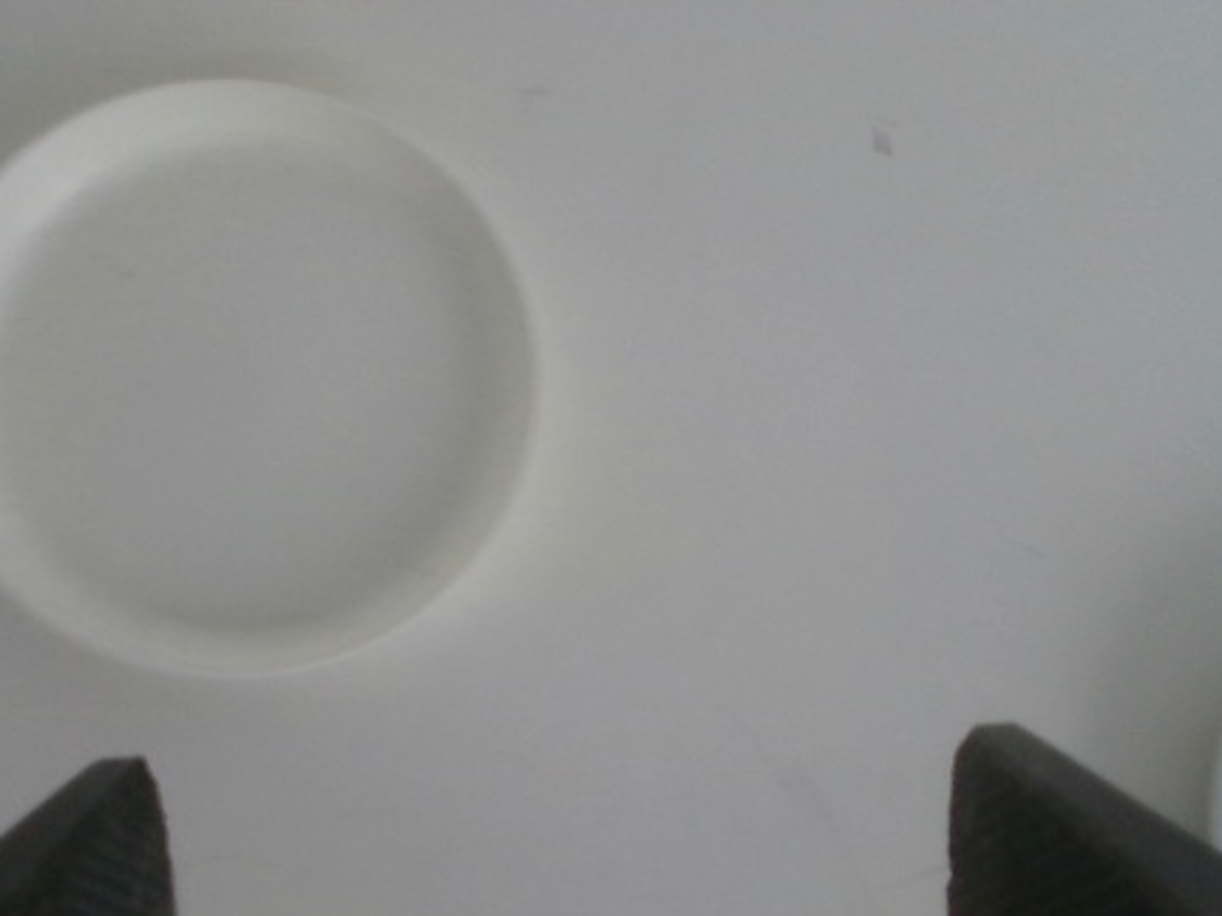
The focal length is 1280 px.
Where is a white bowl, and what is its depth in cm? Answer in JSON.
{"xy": [222, 367], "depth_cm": 39.1}
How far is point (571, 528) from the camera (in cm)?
38.2
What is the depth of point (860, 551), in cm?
38.1
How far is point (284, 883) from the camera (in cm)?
36.1
